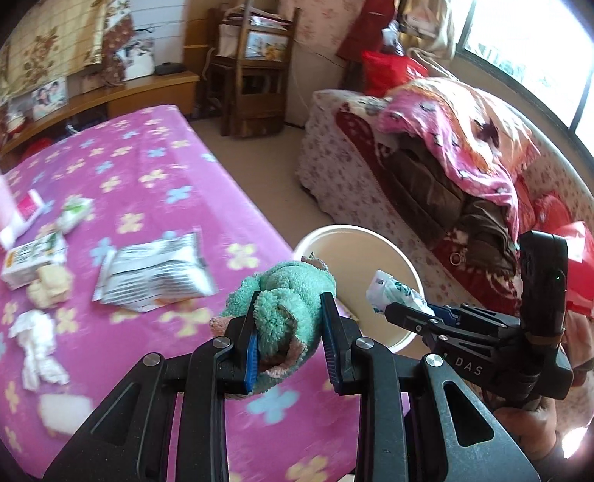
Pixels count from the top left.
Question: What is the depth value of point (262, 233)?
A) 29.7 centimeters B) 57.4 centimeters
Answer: A

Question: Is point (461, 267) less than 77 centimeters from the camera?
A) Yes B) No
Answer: A

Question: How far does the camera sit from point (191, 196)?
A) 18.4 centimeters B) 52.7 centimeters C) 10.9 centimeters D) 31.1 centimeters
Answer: D

